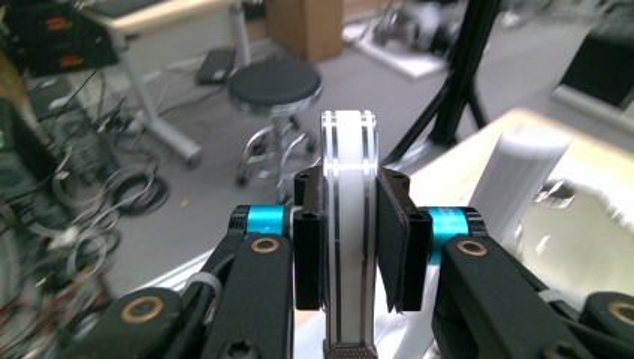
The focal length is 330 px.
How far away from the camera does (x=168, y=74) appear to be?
2034 mm

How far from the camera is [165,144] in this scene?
1527mm

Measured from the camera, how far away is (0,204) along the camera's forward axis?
41.85 inches

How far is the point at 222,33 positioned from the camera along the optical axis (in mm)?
1648

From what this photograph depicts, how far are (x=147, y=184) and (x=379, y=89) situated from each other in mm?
1314

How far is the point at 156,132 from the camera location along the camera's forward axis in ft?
4.92

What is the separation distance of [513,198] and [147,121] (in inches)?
66.62

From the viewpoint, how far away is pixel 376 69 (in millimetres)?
2053

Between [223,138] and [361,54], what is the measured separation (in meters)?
1.20

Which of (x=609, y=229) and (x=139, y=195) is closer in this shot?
(x=609, y=229)

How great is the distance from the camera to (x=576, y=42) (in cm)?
232.9

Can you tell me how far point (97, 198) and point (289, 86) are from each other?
34.74 inches

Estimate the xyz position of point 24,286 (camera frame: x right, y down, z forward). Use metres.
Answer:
(-0.919, 0.335, 1.013)

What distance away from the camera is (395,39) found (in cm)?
222.7

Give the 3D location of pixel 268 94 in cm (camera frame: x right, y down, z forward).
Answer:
(-15.2, -26.3, 100.9)

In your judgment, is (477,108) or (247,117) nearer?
(477,108)

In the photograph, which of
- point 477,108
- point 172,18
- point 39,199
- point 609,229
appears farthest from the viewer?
point 477,108

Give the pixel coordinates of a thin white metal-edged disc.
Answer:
(347, 225)
